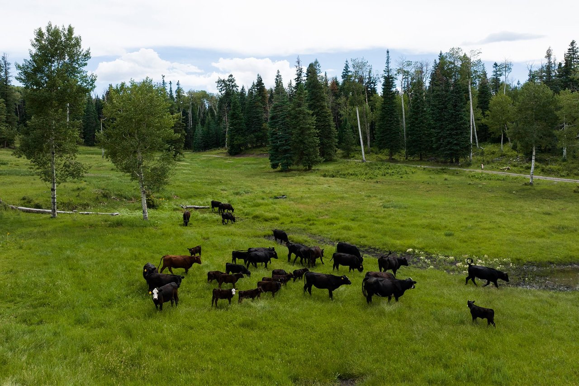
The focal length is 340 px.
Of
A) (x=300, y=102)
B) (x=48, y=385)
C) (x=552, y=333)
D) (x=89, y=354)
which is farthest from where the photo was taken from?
(x=300, y=102)

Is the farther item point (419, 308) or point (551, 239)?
point (551, 239)

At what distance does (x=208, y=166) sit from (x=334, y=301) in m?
61.4

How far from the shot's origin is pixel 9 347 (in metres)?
9.21

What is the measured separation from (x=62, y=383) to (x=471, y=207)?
34.6m

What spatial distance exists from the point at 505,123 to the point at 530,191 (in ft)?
131

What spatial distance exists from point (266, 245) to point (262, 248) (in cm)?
391

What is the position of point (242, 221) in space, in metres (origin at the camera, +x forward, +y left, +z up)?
(29.66, 4.14, -2.56)

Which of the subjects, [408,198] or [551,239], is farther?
[408,198]

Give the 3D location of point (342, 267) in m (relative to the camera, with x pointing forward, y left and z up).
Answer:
(18.88, -2.97, -4.20)

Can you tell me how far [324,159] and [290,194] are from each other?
3416 centimetres

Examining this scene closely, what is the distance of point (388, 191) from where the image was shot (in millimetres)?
43156

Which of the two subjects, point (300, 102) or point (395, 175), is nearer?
point (395, 175)

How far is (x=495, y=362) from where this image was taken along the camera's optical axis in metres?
9.23

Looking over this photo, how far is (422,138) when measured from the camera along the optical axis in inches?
2712

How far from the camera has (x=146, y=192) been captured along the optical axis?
28.4 meters

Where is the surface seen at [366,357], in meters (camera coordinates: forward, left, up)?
(9.76, -2.23, -4.79)

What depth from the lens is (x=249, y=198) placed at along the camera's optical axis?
38906 millimetres

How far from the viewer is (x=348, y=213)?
31.9 meters

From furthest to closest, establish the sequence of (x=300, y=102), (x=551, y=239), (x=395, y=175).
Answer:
(x=300, y=102), (x=395, y=175), (x=551, y=239)

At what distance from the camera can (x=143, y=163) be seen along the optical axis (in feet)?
87.1

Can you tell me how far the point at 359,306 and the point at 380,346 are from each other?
2.84 m

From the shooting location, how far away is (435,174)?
55188 mm
